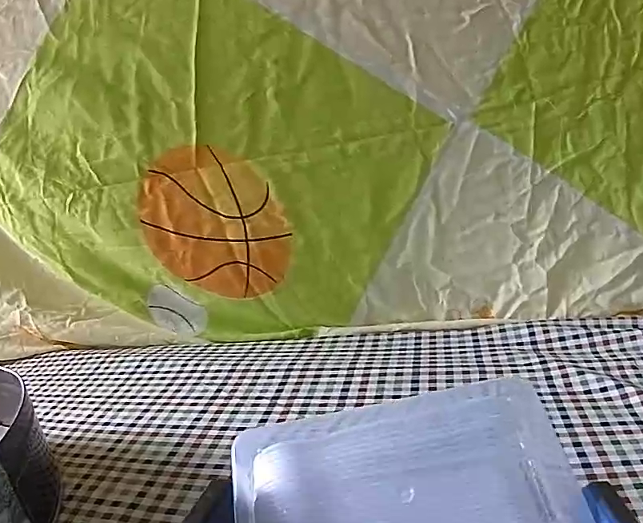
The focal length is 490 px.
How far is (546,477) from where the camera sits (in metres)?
0.093

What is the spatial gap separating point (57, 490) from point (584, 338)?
461 millimetres

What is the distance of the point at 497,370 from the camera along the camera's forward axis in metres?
0.387

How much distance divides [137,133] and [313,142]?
177 millimetres

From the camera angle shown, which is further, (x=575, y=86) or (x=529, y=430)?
(x=575, y=86)

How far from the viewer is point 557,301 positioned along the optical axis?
0.463 m

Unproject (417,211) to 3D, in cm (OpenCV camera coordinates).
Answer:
(8.9, -4.8, 46.2)

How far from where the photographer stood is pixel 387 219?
467 mm

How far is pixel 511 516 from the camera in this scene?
0.088m

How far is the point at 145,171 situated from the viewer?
470 millimetres

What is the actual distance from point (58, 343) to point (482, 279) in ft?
1.650

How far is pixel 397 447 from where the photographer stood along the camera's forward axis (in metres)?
0.108

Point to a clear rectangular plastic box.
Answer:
(402, 513)

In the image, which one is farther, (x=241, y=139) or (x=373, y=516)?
(x=241, y=139)

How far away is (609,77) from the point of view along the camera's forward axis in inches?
16.00

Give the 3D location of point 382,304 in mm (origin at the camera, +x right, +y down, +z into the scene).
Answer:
(62, 44, 495)

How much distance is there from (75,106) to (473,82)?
39.6 cm

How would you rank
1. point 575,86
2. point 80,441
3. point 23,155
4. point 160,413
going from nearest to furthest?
point 80,441
point 160,413
point 575,86
point 23,155
